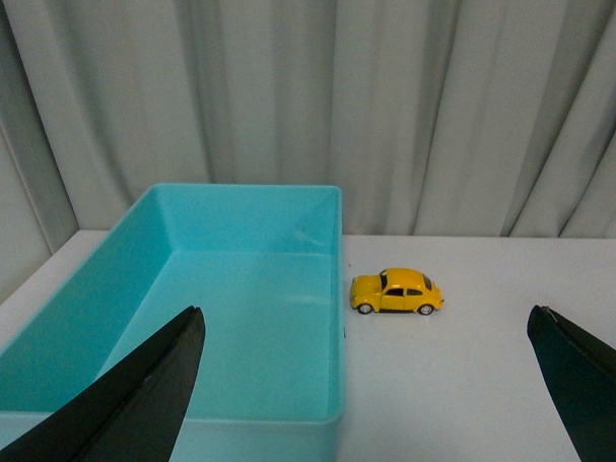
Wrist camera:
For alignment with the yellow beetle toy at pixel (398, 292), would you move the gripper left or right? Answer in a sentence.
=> From the hand's current position, the yellow beetle toy at pixel (398, 292) is to the right.
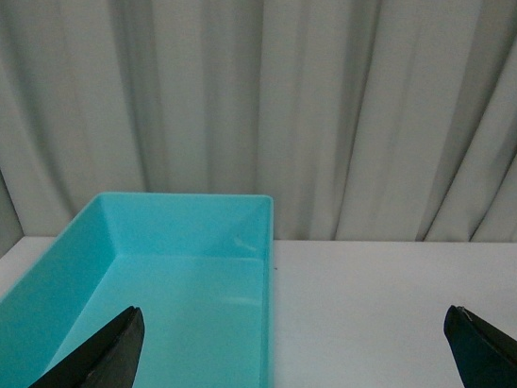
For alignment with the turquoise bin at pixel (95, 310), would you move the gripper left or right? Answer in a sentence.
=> From the hand's current position, the turquoise bin at pixel (95, 310) is to the left.
